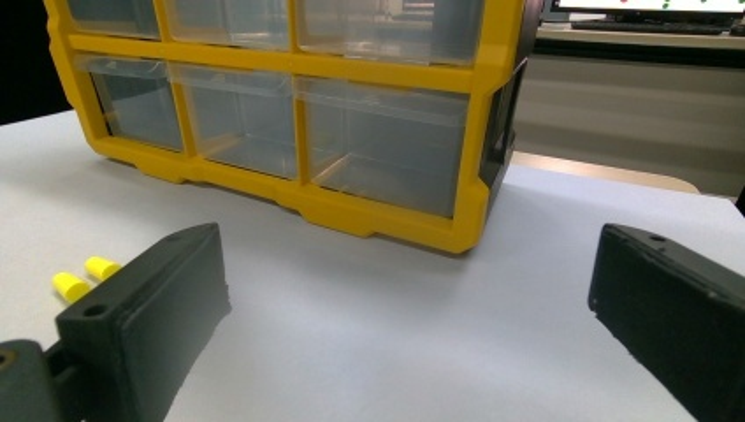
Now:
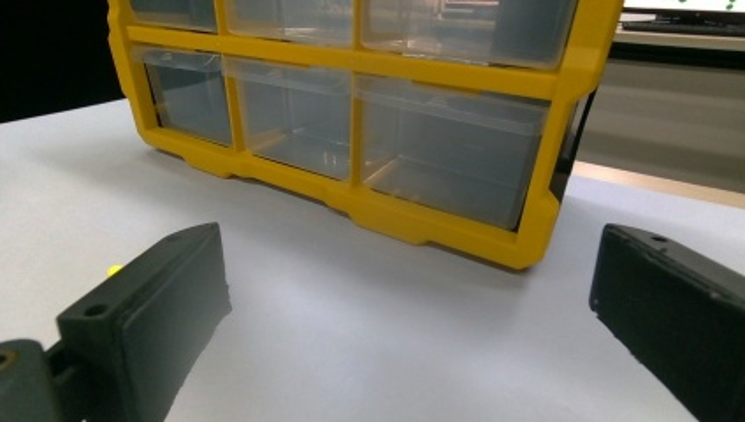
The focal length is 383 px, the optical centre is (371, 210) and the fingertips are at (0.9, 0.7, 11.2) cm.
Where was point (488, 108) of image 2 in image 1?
[417, 103]
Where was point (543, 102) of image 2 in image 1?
[464, 96]
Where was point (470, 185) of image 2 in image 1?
[411, 178]
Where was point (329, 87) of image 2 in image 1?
[271, 89]
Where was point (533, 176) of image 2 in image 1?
[461, 165]
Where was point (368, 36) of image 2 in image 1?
[305, 39]
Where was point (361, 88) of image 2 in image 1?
[301, 90]
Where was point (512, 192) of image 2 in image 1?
[447, 182]
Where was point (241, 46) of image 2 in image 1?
[185, 52]
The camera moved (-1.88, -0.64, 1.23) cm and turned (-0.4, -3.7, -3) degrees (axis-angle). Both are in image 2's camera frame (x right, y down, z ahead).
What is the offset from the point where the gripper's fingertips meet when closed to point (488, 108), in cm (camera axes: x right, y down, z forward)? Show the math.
In image 1: (417, 103)
Lens distortion: small
With the camera's turn undone = (417, 103) rotated by (0.4, 3.7, 3) degrees = (448, 102)
Disparity in x = 448 - 488 = -40 px
Pixels from centre = 448 - 371 = 77 px
Depth = (focal length * move right - pixels from centre * move ahead) / disparity = (383 * (-1.88) - 77 * 1.23) / (-40) = (-720.04 - 94.71) / (-40) = -814.75 / (-40) = 20.4 cm
Right of the camera = (x - centre x) * depth / focal length = (488 - 371) * 20.4 / 383 = 6.2 cm
Down from the camera = (y - centre y) * depth / focal length = (108 - 210) * 20.4 / 383 = -5.4 cm
From the fingertips = (right, down, depth) - fingertips = (6.2, -5.4, 20.4) - (0.9, 0.7, 11.2) = (5.3, -6.1, 9.2) cm
Between the fingers? no
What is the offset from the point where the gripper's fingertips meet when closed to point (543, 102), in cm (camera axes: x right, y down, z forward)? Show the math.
In image 1: (464, 96)
Lens distortion: small
With the camera's turn undone = (464, 96) rotated by (0.4, 3.7, 3) degrees = (497, 97)
Disparity in x = 497 - 543 = -46 px
Pixels from centre = 497 - 371 = 126 px
Depth = (focal length * move right - pixels from centre * move ahead) / disparity = (383 * (-1.88) - 126 * 1.23) / (-46) = (-720.04 - 154.98) / (-46) = -875.02 / (-46) = 19.0 cm
Right of the camera = (x - centre x) * depth / focal length = (543 - 371) * 19.0 / 383 = 8.5 cm
Down from the camera = (y - centre y) * depth / focal length = (102 - 210) * 19.0 / 383 = -5.4 cm
From the fingertips = (right, down, depth) - fingertips = (8.5, -5.4, 19.0) - (0.9, 0.7, 11.2) = (7.6, -6.1, 7.8) cm
Between the fingers? no
